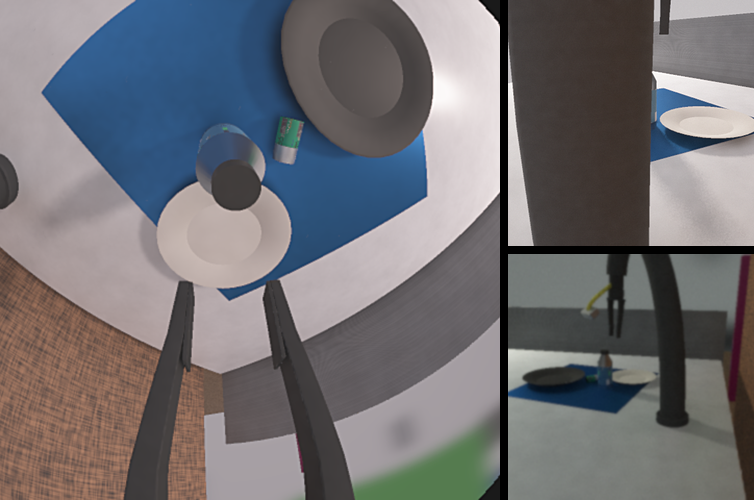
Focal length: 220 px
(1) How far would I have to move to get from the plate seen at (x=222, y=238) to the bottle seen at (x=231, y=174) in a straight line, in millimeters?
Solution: 187 mm
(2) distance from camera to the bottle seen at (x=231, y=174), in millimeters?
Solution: 123 mm
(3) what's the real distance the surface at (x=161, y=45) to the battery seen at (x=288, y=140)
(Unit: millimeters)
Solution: 172 mm
